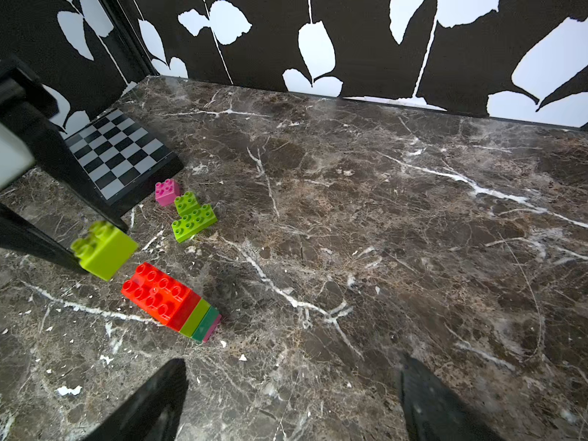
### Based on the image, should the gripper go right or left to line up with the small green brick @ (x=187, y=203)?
left

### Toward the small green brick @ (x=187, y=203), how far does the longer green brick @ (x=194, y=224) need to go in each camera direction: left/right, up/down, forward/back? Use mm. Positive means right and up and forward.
(-14, 30, 8)

